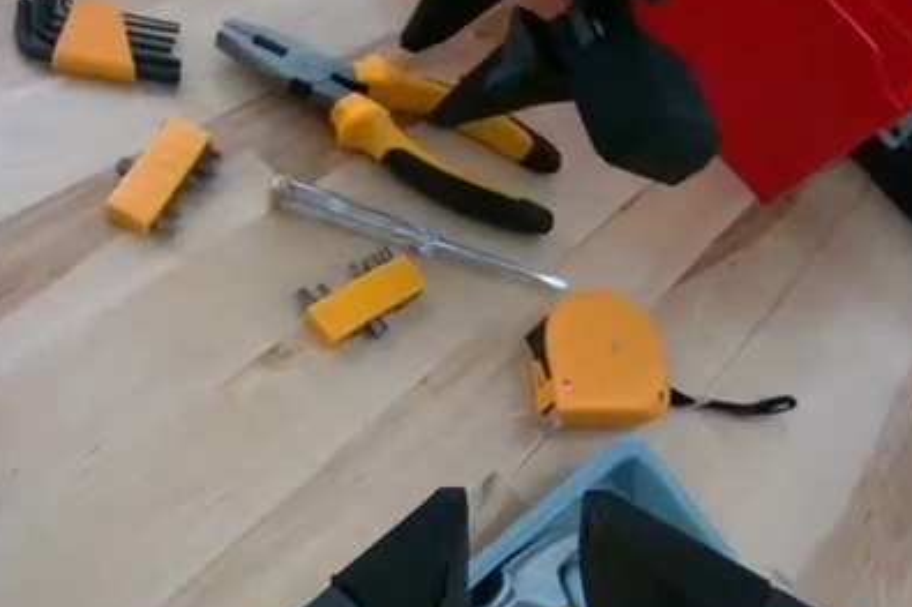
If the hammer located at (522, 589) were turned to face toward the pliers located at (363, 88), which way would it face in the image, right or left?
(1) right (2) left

2

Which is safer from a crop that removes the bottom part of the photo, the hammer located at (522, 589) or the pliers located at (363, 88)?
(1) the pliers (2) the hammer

1

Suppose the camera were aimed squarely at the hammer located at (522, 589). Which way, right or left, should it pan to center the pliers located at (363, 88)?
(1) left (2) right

1

